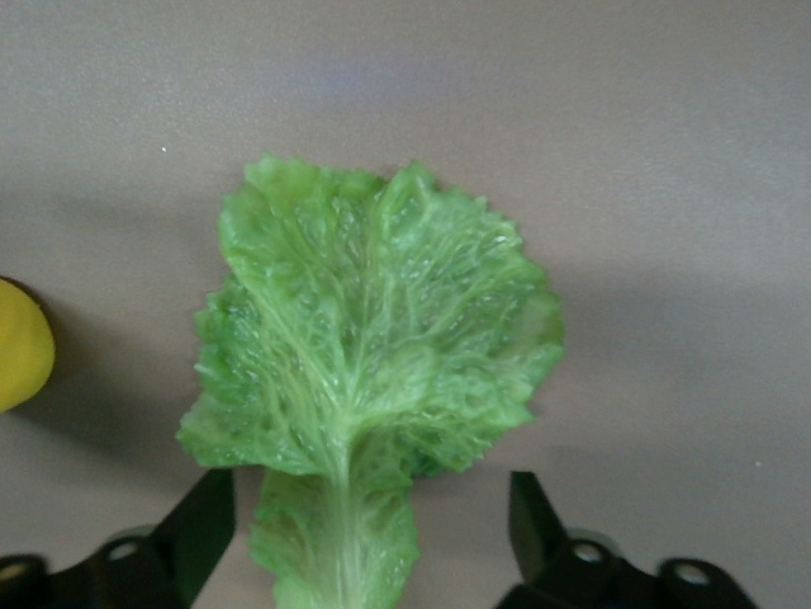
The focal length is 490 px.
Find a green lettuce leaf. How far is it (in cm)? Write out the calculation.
Position in the image: (366, 355)
Edges: (198, 360), (530, 417)
Apparent size = √((530 − 198)² + (417 − 360)²) = 337 px
Actual size ≈ 11.2 cm
Depth = focal length × actual size ÷ apparent size = 490 × 11.2 ÷ 337 = 16.3 cm
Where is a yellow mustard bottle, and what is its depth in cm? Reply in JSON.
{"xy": [23, 343], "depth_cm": 15.3}
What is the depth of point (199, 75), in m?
0.153
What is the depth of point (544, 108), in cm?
15.5
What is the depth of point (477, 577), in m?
0.190
